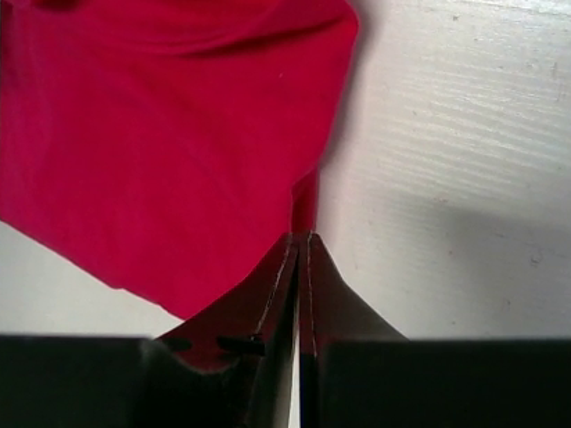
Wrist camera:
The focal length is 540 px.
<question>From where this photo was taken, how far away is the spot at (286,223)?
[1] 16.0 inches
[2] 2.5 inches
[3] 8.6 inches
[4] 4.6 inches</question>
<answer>3</answer>
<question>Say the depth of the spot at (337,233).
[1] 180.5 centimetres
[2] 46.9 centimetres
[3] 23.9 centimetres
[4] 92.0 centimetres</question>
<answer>3</answer>
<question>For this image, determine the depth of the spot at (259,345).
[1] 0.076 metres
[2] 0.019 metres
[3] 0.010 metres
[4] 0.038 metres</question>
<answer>1</answer>
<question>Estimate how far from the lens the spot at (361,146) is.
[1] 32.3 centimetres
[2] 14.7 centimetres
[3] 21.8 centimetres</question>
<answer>3</answer>
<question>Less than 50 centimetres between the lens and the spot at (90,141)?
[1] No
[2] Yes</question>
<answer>2</answer>
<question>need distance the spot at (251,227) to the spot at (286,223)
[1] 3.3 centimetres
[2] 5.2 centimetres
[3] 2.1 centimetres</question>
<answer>3</answer>
